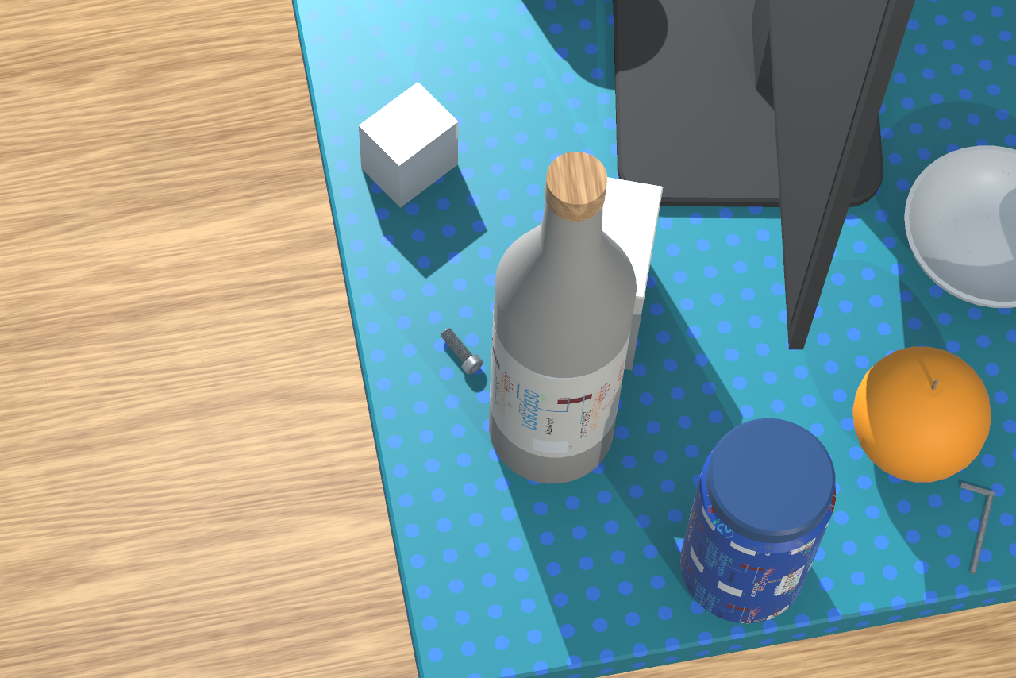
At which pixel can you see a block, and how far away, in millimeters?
(409, 144), 1436 millimeters

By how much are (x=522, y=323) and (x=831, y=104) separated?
0.20m

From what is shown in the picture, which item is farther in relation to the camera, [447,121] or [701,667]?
[701,667]

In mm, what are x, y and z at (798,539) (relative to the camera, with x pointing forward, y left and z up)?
(1252, -156, -108)

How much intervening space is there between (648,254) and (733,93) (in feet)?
0.65

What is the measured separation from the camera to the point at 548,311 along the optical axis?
121.5cm

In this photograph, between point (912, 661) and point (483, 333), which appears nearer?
point (483, 333)

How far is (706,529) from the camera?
4.182 feet

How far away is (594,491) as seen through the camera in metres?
1.40

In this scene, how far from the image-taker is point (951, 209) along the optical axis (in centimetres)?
148.1

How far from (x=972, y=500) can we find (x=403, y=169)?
400 mm

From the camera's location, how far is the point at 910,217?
1452 mm

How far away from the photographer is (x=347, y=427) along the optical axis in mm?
2311

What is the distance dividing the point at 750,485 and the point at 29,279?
1293 millimetres

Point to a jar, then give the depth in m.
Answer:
(757,520), 1.238 m

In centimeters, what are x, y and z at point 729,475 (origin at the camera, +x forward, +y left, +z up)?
(124.9, -11.9, -7.3)

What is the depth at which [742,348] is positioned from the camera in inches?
56.67

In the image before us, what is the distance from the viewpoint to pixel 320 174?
7.994 feet
